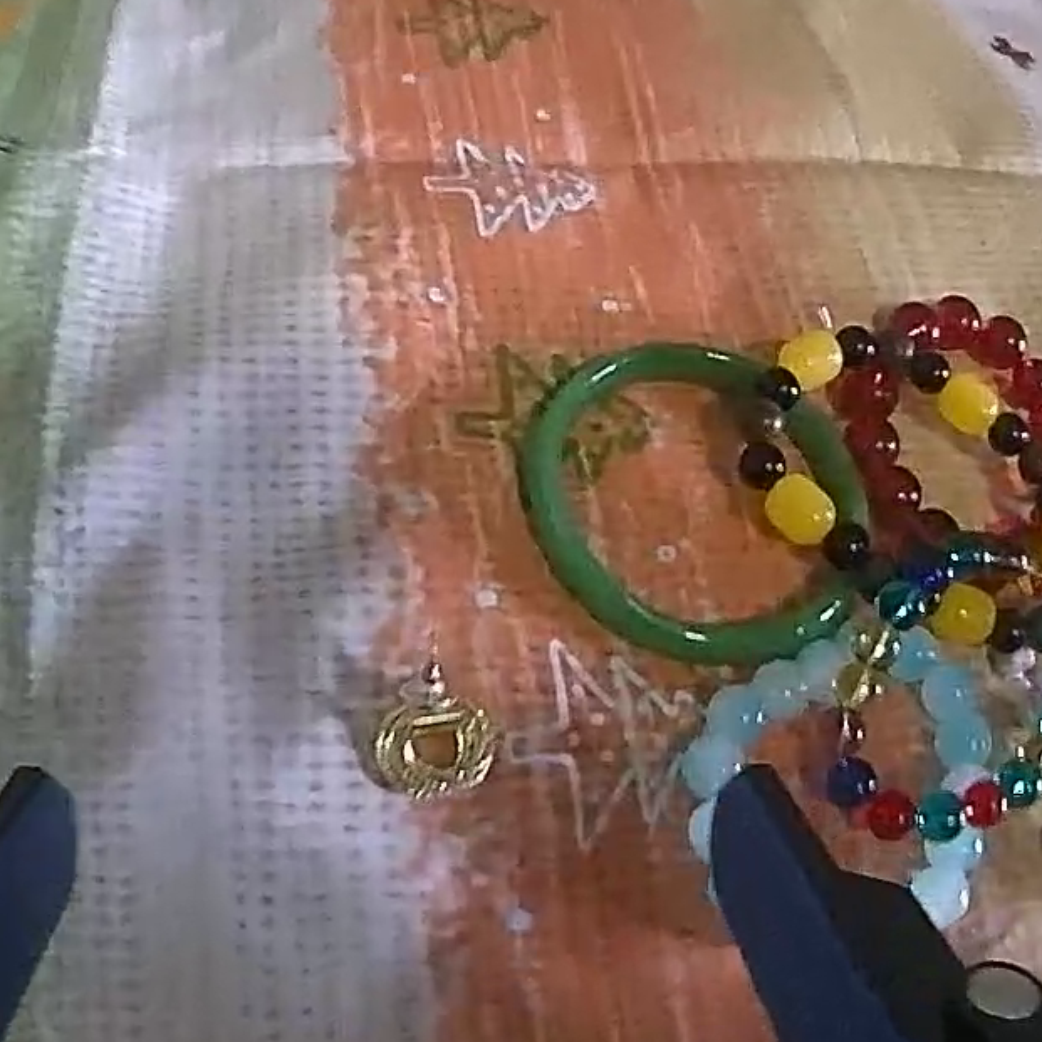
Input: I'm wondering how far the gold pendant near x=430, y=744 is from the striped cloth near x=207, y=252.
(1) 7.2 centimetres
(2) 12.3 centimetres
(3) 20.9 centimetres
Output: (2) 12.3 centimetres
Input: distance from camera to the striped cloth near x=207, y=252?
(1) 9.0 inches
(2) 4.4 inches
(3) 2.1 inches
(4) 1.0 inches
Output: (1) 9.0 inches
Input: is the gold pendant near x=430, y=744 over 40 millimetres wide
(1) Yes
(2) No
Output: (2) No
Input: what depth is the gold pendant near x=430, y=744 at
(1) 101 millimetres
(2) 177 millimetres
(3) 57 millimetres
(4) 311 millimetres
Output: (2) 177 millimetres
